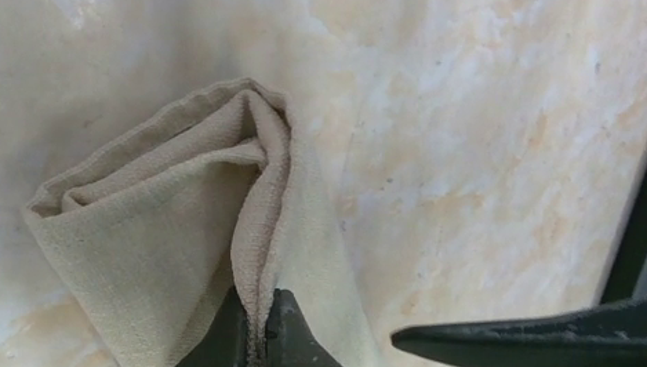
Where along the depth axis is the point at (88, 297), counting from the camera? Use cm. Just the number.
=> 14.5
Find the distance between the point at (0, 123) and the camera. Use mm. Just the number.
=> 134
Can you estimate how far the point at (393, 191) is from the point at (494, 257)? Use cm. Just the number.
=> 10.8
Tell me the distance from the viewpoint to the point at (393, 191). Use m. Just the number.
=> 0.248
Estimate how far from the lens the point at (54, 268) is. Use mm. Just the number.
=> 145
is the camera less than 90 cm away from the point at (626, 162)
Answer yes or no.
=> yes
